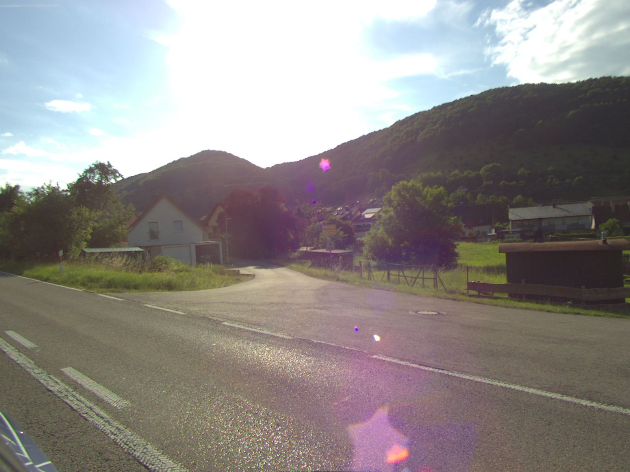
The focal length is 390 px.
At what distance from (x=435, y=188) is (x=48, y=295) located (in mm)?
36301

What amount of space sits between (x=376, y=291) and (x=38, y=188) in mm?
29677

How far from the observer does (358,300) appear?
11217 millimetres

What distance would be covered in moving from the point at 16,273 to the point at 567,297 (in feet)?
76.4

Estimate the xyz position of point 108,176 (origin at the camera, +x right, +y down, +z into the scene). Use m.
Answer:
(-16.02, -4.49, 30.94)

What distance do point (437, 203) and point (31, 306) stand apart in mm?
36199

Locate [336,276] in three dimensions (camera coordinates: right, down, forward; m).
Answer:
(1.29, 2.30, 22.88)

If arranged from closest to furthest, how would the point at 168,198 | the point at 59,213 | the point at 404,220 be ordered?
the point at 59,213 < the point at 404,220 < the point at 168,198

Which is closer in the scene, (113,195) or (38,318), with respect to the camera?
(38,318)

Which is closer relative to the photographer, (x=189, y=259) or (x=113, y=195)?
(x=113, y=195)

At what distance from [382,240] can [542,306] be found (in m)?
27.4

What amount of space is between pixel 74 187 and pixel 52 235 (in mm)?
6161

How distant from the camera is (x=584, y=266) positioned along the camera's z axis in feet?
40.2

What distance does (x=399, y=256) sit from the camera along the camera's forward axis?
38.9 m

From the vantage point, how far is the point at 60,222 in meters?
24.1

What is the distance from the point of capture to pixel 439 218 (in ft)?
123

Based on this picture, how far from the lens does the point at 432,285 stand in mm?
17635

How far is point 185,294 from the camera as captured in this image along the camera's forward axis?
12.1 m

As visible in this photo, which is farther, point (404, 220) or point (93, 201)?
point (404, 220)

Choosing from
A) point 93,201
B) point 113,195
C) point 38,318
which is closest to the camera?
point 38,318

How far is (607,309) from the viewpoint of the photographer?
36.8 ft

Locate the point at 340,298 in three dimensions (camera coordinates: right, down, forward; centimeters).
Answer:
(77, 181, 1176)

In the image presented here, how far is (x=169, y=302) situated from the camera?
384 inches
